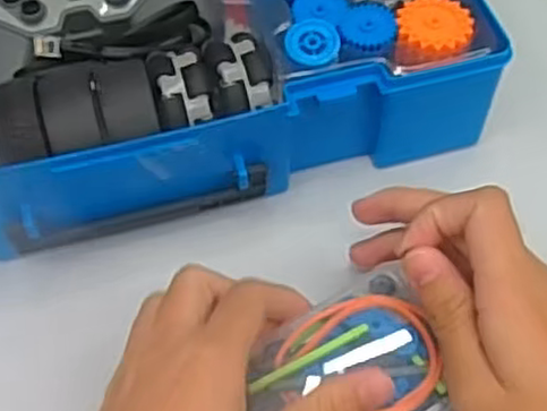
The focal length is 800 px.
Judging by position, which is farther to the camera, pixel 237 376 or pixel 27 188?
pixel 27 188

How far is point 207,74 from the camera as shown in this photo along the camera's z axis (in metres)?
0.359

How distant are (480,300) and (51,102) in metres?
0.198

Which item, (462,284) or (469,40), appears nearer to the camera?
(462,284)

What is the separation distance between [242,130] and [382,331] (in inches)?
4.17

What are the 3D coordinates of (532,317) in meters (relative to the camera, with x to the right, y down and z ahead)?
(0.091, 0.039, 0.280)

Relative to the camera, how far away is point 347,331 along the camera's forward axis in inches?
12.77

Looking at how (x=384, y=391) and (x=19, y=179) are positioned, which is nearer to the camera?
(x=384, y=391)

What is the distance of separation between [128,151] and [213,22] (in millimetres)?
107

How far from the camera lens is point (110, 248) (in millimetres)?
380

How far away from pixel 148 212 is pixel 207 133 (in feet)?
0.158

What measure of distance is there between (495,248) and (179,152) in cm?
14.0

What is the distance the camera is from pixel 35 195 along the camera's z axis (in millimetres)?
342

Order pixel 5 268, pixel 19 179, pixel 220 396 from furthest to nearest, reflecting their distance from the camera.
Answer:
pixel 5 268 → pixel 19 179 → pixel 220 396

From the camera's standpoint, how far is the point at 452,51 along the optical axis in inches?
14.37

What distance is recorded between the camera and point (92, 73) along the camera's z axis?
1.191ft

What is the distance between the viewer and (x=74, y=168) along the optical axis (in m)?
0.338

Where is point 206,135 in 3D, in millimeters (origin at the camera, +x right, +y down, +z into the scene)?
(-29, -31, 349)

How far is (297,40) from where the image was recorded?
36.5cm

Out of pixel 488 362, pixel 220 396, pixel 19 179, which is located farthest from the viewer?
pixel 19 179

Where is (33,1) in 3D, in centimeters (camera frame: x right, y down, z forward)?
(-12.2, -10.4, 40.5)

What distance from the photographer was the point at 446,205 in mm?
308

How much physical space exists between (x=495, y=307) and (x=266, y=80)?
145mm
